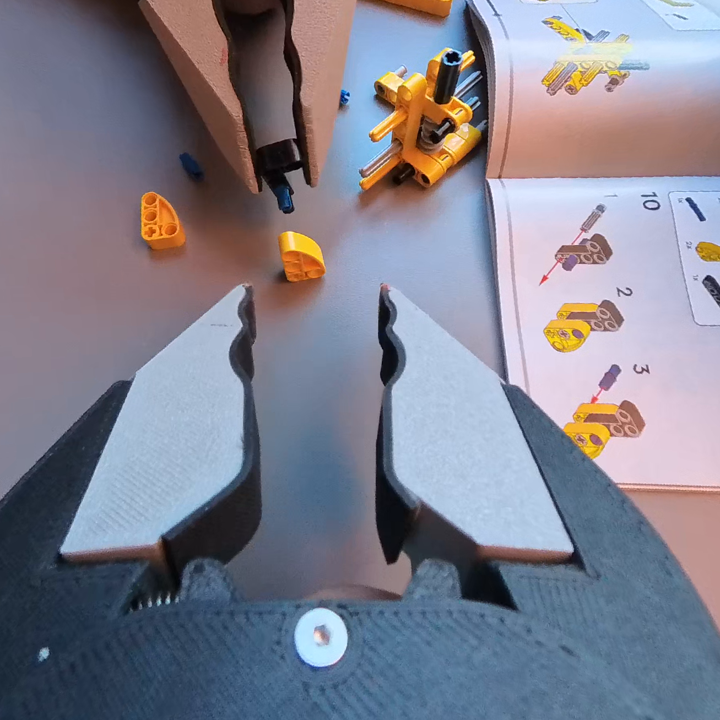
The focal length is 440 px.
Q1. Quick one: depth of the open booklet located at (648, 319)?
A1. 17.0cm.

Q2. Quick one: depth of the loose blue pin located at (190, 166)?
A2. 18.1cm.

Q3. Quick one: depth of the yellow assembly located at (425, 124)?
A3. 17.1cm.

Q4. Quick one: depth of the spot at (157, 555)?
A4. 6.2cm.

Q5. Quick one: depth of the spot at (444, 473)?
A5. 7.7cm.

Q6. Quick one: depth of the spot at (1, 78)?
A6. 19.8cm.

